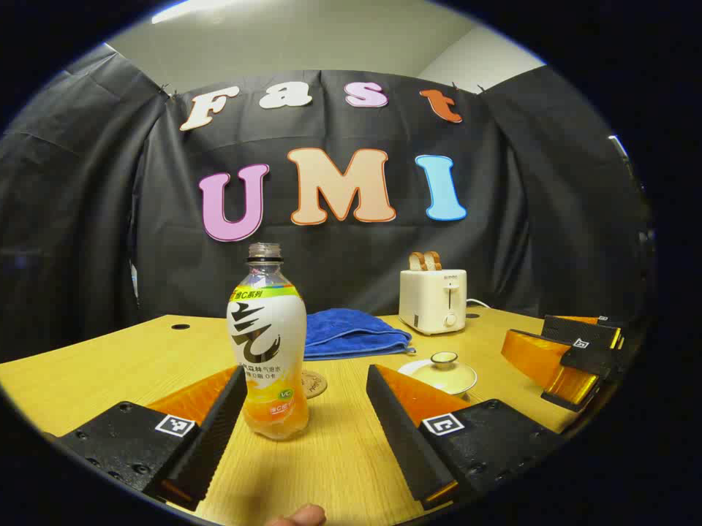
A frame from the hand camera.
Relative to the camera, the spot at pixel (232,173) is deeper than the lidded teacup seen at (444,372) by 51.0 centimeters.
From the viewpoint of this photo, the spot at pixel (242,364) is 14.0 centimeters away.
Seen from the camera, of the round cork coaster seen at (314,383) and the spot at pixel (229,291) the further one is the spot at pixel (229,291).
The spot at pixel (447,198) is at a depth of 76.5 centimeters.
